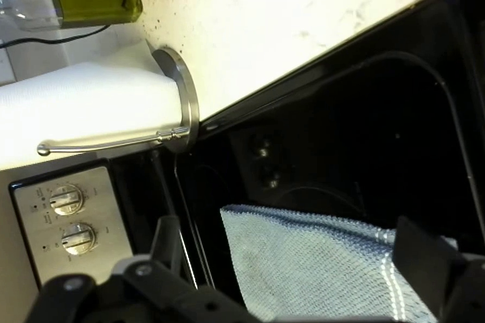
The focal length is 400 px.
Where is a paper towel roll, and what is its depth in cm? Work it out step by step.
Location: (77, 111)
Opposite edges: (62, 68), (81, 147)
Size in the image = sqrt((81 - 62)^2 + (147 - 68)^2) = 81 px
Real size: about 11.9 cm
Distance = focal length * real size / size in the image = 400 * 11.9 / 81 = 58.8 cm
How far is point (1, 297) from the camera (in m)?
0.68
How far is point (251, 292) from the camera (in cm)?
56.0
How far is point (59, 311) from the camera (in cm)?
9.6
